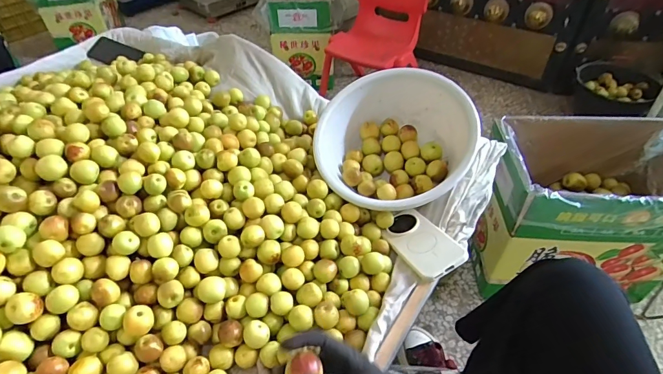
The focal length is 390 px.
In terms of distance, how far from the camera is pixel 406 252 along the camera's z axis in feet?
2.03

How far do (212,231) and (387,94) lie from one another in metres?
0.44

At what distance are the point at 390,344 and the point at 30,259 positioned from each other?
48.1 centimetres

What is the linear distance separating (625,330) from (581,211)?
377mm

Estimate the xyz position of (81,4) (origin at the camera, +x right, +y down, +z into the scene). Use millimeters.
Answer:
(-1260, -915, 1949)

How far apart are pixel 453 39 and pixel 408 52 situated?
53.6 cm

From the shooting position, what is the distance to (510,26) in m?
1.67

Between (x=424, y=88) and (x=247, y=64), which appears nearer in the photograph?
(x=424, y=88)

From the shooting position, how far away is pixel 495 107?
5.278 feet

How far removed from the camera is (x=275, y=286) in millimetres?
566

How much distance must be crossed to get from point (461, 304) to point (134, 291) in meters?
0.79

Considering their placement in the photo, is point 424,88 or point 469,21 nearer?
point 424,88

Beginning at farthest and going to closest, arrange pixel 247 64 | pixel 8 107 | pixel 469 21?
1. pixel 469 21
2. pixel 247 64
3. pixel 8 107

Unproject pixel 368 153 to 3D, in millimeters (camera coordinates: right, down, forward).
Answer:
(75, -69, 783)

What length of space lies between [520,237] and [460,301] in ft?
0.89

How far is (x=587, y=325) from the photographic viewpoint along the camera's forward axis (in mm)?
450

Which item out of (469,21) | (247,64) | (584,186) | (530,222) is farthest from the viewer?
(469,21)

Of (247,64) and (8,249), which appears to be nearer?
(8,249)

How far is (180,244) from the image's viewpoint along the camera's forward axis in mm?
571

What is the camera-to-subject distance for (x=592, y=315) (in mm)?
447

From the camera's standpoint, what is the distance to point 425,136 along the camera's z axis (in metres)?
0.81

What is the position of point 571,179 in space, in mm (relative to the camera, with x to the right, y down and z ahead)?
(626, -19, 1011)

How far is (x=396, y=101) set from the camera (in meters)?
0.80
